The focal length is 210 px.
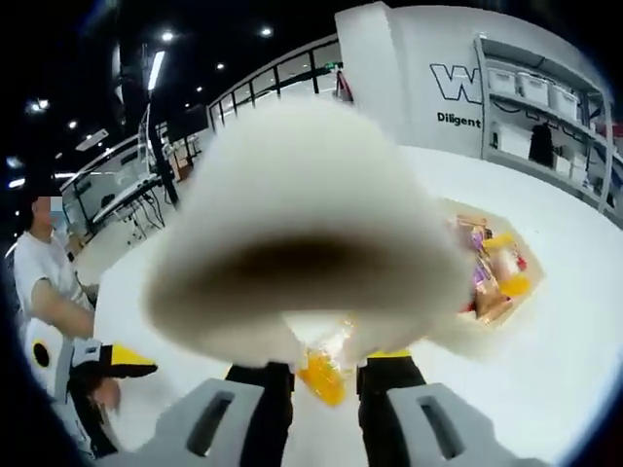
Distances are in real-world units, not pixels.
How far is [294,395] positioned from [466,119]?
8.531 ft

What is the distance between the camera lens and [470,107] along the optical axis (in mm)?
1413

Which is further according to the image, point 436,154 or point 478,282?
point 436,154

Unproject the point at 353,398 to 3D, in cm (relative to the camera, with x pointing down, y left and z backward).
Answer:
(11.0, -2.2, -11.4)

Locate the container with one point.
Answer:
[498,277]

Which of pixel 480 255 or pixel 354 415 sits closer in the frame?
pixel 354 415

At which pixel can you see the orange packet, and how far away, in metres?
(319,379), 0.110 metres

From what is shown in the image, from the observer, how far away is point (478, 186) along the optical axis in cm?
39.7

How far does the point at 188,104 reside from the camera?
3644 millimetres

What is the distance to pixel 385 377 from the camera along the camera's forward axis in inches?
2.53

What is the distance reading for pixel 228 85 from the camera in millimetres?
3521

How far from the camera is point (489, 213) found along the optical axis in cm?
21.9

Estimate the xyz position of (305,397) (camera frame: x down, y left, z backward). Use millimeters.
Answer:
(112, 13, -118)

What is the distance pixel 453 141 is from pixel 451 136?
0.061m

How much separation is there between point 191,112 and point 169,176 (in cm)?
190.7

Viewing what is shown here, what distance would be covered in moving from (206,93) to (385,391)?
602.1 cm

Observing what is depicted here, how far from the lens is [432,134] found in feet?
6.234

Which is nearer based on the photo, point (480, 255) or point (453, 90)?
point (480, 255)

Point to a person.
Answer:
[44,282]

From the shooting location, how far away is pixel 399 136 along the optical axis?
6.541ft
